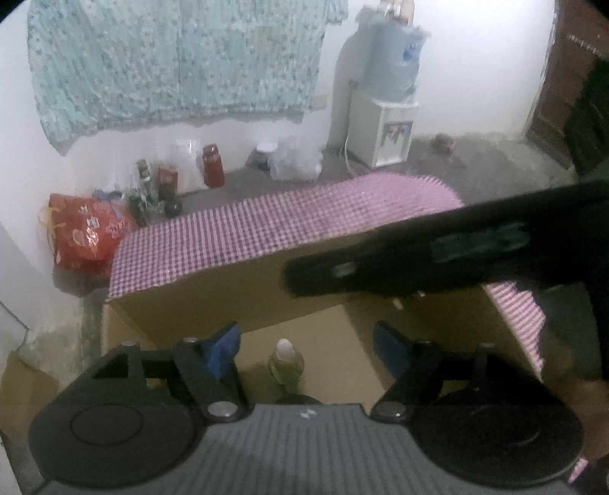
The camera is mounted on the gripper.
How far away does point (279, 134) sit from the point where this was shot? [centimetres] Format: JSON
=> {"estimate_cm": 130.8}
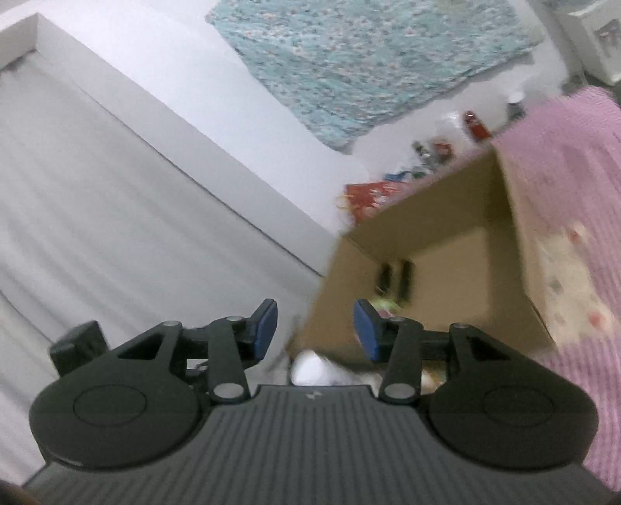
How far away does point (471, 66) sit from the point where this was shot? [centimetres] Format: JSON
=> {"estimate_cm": 106.0}
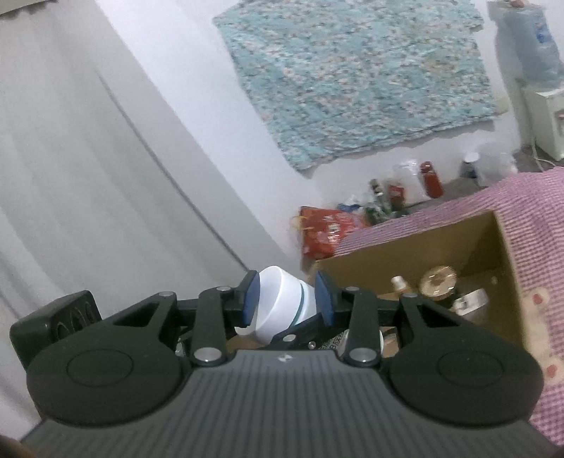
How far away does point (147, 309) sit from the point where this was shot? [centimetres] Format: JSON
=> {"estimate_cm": 7.8}
